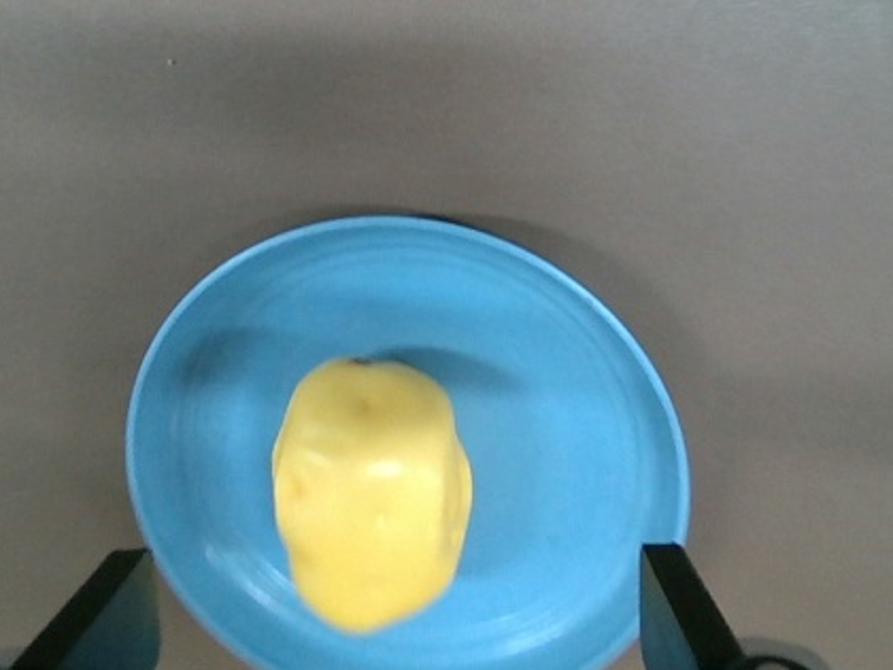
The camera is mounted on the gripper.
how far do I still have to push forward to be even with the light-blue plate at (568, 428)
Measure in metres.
0.122 m.
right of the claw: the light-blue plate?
Yes.
